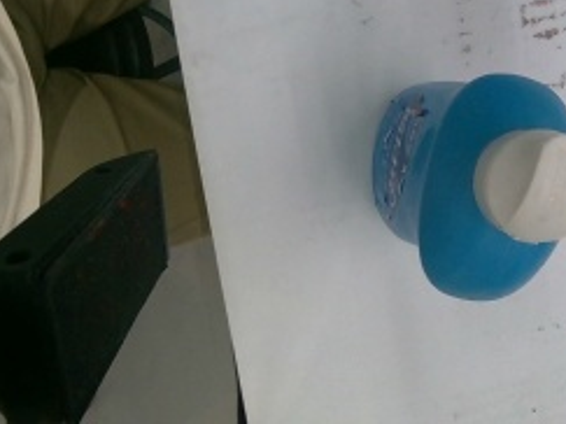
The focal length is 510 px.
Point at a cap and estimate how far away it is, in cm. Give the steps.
Location: (536, 166)
Edge pixels: (535, 131), (535, 241)
Apparent size = 241 - 131 = 110 px
Actual size ≈ 3.1 cm
Depth = focal length × actual size / apparent size = 510 × 3.1 / 110 = 14.4 cm
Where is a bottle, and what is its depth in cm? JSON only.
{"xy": [485, 171], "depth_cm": 14.8}
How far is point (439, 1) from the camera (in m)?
0.33
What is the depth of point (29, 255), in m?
0.06
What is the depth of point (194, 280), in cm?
101.9
